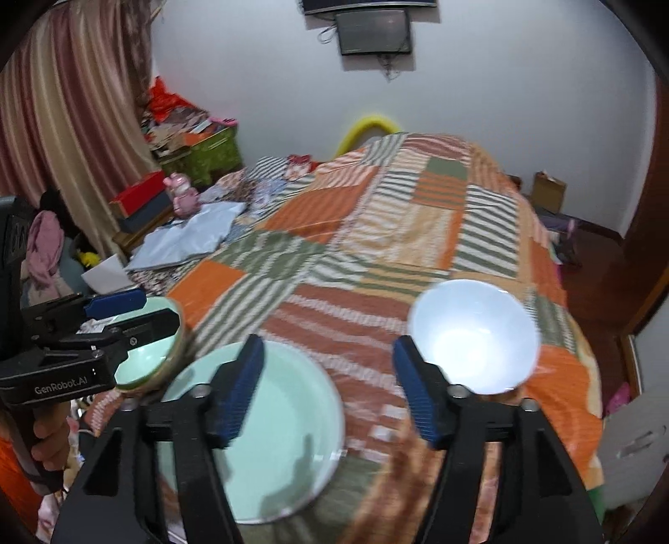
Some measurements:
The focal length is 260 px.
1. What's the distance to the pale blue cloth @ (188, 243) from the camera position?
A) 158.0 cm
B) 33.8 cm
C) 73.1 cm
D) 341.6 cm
C
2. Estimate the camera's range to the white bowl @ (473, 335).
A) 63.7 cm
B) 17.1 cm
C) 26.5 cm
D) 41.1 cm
C
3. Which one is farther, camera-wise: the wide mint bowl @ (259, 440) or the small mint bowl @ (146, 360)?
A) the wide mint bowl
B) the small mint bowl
B
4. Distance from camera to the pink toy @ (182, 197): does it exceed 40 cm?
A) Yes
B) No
A
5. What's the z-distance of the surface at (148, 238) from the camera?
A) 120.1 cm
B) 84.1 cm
B
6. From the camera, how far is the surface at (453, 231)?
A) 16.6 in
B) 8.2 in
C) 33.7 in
A
